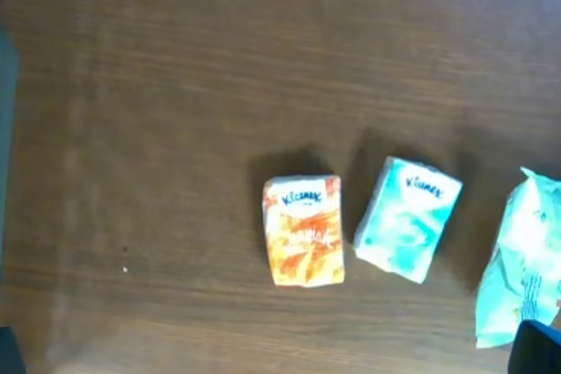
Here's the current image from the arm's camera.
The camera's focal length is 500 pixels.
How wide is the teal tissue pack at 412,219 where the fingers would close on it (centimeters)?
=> Around 5.2 cm
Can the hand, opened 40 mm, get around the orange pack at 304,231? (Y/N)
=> N
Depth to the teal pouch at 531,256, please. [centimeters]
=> Around 32.2 cm
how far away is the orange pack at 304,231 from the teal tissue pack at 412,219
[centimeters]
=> Around 7.5 cm
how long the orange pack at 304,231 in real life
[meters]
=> Around 0.078 m
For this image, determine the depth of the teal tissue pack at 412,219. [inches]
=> Around 13.4 in
